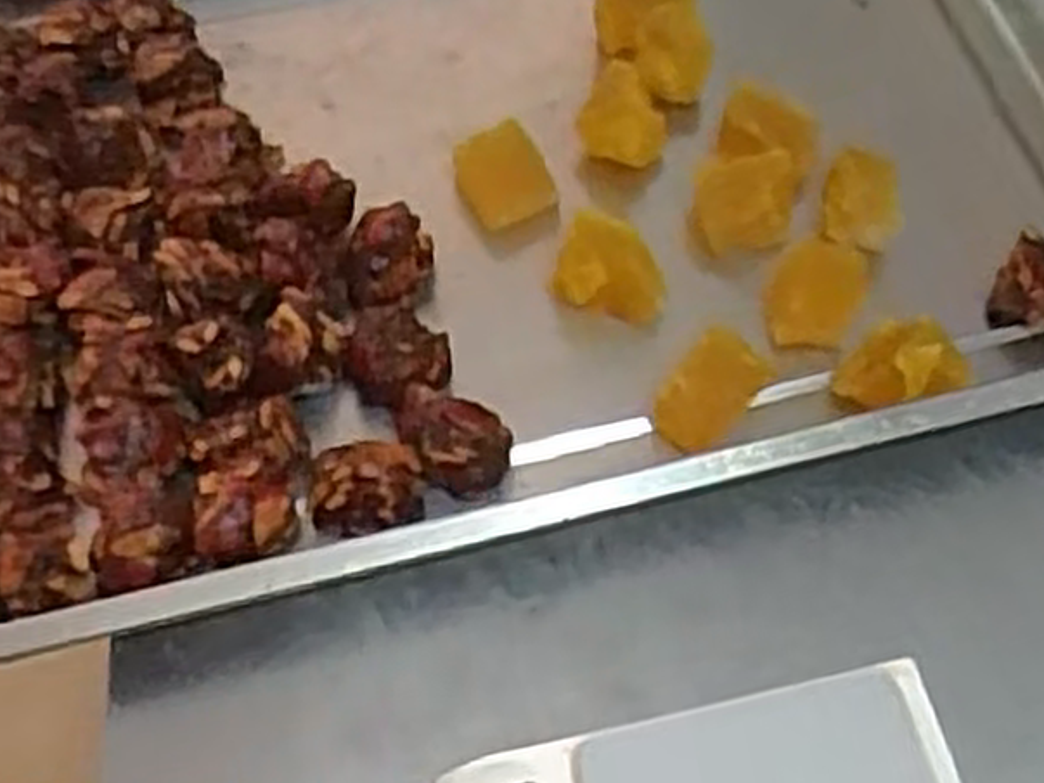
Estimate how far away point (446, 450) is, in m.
0.566
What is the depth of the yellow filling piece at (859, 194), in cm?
65.3
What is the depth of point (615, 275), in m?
0.622
